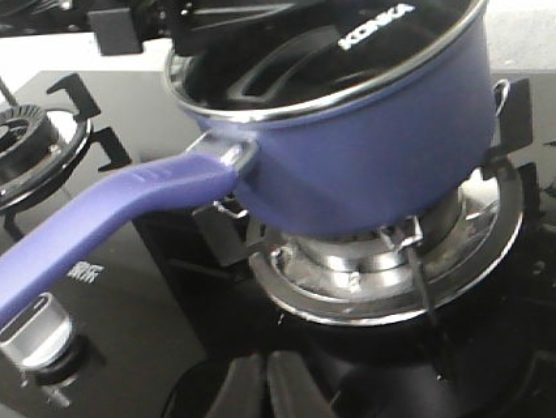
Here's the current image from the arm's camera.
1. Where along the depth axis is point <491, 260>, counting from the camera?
It's 367 millimetres away.
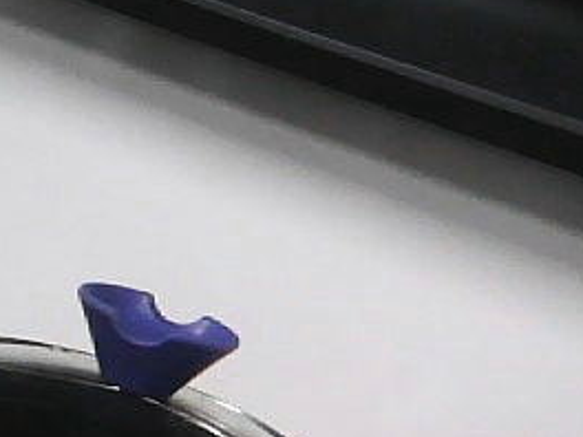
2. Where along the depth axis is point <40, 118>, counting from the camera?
It's 737 millimetres away.
